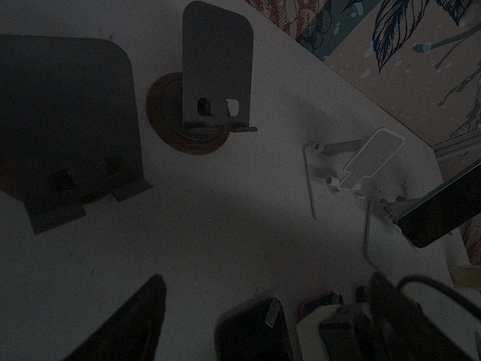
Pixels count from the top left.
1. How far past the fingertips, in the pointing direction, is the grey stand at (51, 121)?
~6.0 centimetres
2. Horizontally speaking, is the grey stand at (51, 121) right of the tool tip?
No
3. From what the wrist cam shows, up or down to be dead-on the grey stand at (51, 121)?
Up
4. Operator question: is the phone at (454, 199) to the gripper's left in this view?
No
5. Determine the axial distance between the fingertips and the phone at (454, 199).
~20.0 centimetres
